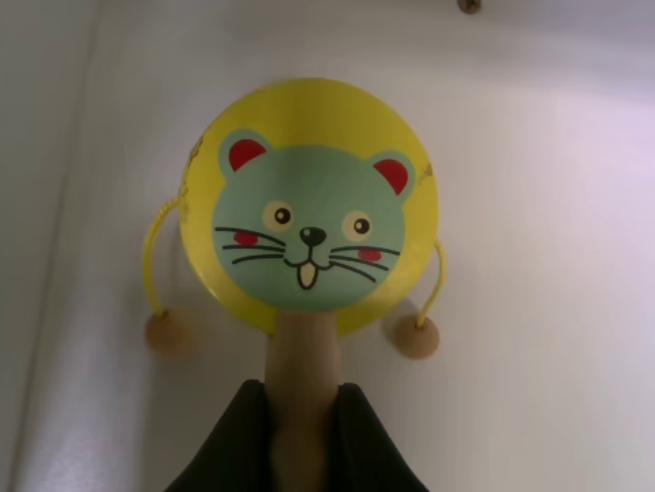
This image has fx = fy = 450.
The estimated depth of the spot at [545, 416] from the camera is 146 mm.
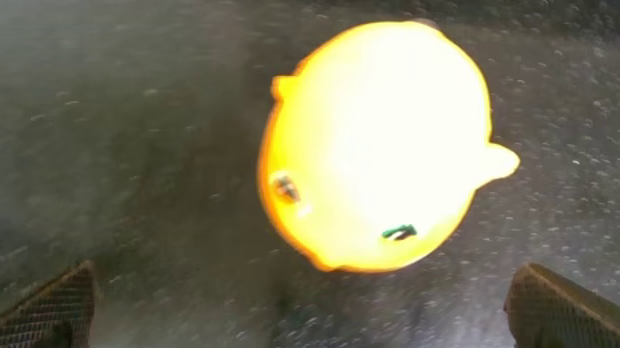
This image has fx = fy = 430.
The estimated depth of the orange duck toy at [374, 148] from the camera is 126 mm.
